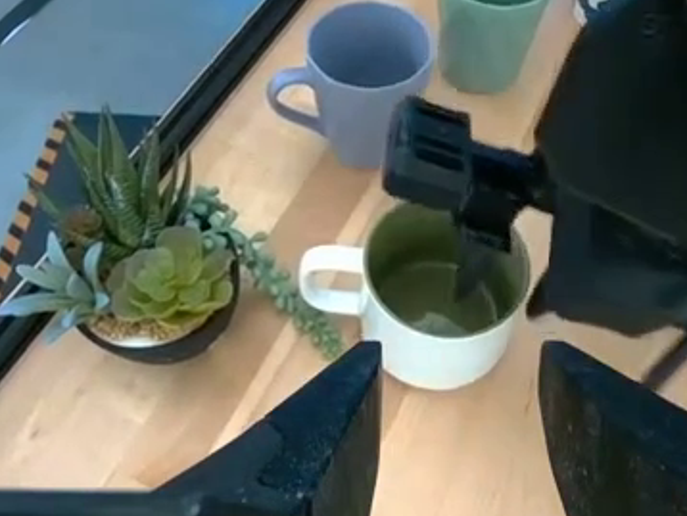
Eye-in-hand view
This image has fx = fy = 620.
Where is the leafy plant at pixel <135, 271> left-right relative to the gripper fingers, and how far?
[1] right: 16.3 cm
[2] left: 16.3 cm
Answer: 2
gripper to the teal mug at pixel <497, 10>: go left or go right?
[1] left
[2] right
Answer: 2
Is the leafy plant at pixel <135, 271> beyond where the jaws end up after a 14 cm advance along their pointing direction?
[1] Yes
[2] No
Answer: 1
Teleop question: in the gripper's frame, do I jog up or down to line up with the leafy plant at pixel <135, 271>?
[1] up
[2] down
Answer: 2
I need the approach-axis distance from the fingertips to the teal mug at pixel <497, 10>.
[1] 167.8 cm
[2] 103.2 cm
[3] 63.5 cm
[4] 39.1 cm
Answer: 4
